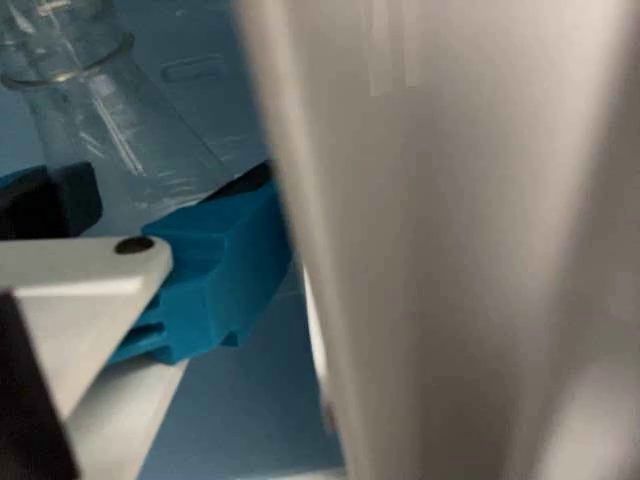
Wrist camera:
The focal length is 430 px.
What depth does the camera see the spot at [222, 442] at, in cm? -> 22.5 centimeters
How much is the distance from the spot at [267, 420] to the spot at [334, 451], in cm? -> 4.0 centimeters
The spot at [334, 451] or the spot at [289, 365], which one's closer? -> the spot at [334, 451]
The spot at [195, 392] — depth, in cm? -> 24.9 centimeters
